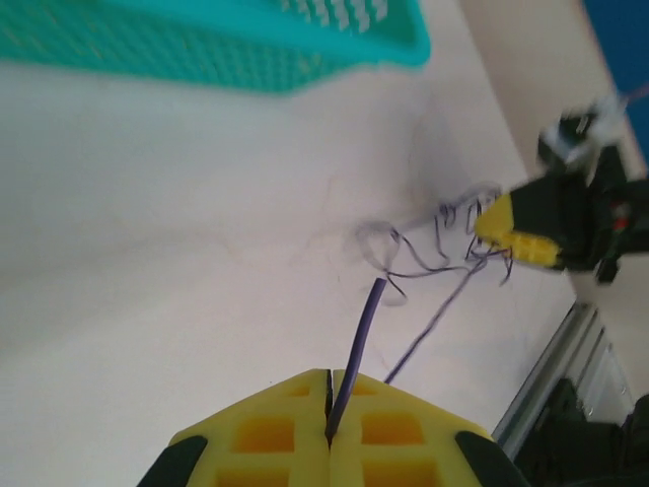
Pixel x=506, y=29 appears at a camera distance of 625 mm.
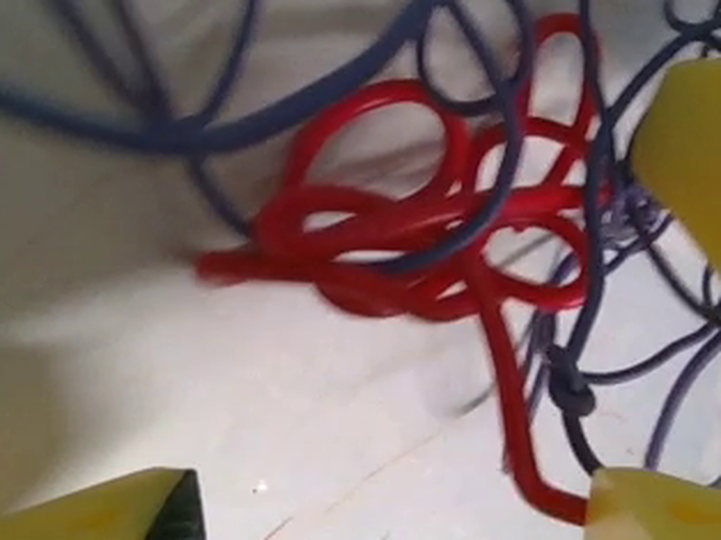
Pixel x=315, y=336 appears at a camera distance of 123 mm.
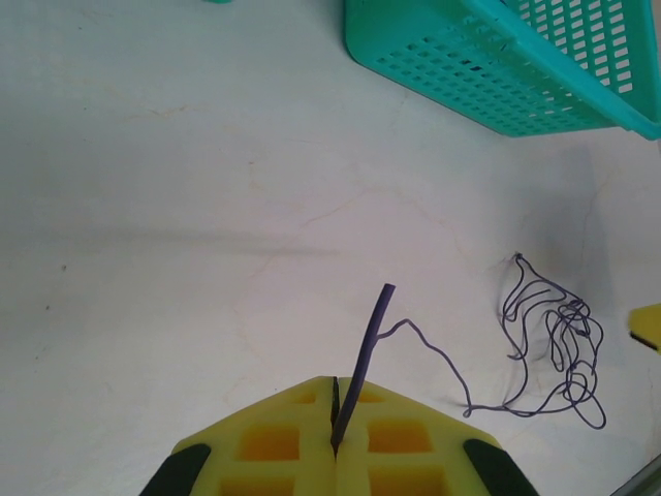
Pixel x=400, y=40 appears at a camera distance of 230 mm.
